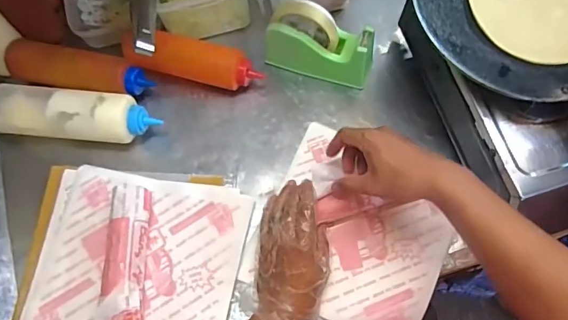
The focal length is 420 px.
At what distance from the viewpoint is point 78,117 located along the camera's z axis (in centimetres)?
58.8

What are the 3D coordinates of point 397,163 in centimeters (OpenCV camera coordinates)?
(12.9, 0.4, 47.3)

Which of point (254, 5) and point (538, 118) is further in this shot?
point (254, 5)

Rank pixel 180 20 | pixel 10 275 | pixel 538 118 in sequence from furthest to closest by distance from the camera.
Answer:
pixel 180 20, pixel 10 275, pixel 538 118

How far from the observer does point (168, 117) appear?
653 millimetres

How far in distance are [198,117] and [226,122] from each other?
0.142 feet

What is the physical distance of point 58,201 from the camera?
1.983 feet

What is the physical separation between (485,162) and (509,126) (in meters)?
0.051

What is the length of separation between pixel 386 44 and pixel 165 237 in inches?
18.33

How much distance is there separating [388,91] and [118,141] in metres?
0.416

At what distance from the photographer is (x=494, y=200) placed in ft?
1.409

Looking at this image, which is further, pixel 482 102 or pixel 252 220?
pixel 252 220

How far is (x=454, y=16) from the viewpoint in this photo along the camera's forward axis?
525 millimetres

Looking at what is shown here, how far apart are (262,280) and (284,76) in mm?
316

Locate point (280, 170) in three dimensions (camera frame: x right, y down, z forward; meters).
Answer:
(-0.004, 0.017, 0.623)

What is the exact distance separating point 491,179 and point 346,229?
199mm

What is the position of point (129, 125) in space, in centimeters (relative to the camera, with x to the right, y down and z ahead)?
(-21.0, -4.6, 60.5)

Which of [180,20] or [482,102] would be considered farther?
[180,20]

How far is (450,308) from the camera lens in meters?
1.404

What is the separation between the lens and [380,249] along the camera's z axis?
56.9 centimetres

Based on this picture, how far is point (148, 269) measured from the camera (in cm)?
56.4

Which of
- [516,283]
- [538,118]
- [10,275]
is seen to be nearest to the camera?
[516,283]

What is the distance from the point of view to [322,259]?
52.9 cm
